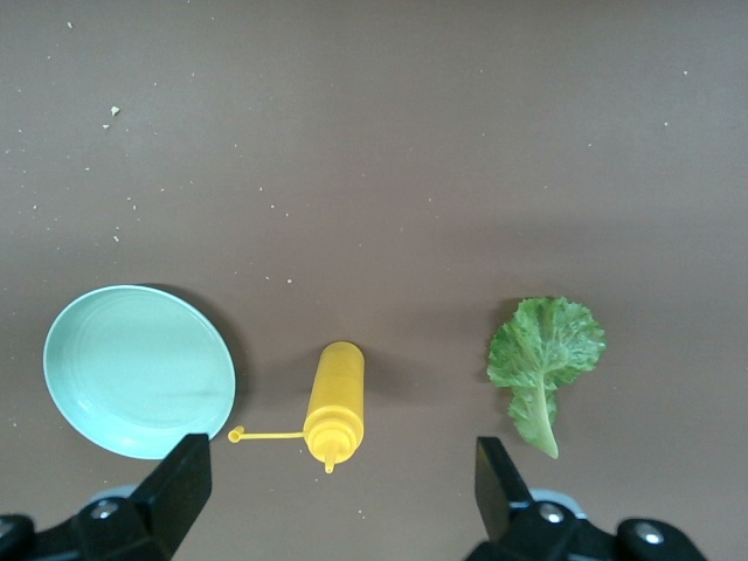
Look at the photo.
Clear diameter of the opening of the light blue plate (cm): 18.5
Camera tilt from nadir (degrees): 15
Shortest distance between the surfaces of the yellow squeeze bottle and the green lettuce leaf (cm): 13.0
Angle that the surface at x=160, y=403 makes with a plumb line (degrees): 89
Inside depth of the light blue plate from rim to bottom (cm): 2.1
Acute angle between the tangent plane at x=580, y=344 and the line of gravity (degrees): 68
